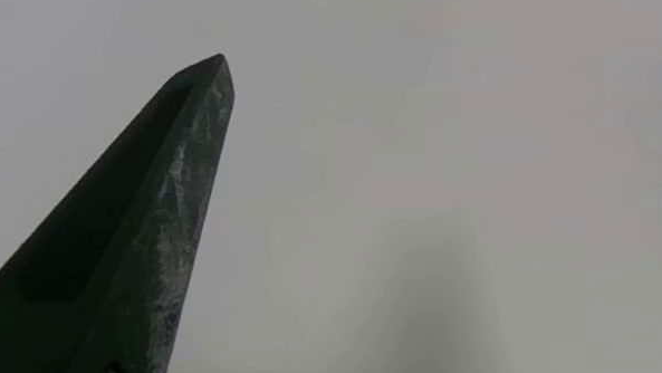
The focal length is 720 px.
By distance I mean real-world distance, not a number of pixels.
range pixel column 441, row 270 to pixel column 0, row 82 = 19.5 centimetres
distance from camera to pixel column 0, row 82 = 30.8 centimetres
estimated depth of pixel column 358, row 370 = 22.4 centimetres
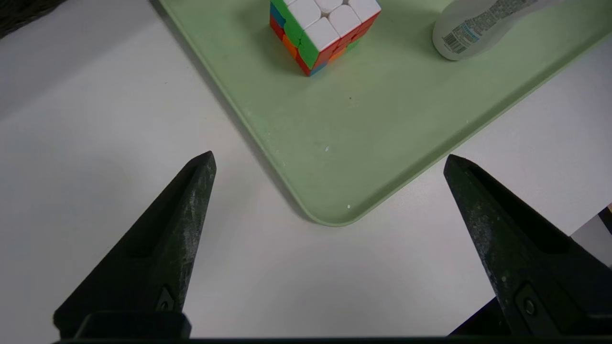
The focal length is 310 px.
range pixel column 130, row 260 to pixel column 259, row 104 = 19.8 centimetres
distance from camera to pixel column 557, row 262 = 7.2 centimetres
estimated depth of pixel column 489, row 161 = 28.4 centimetres
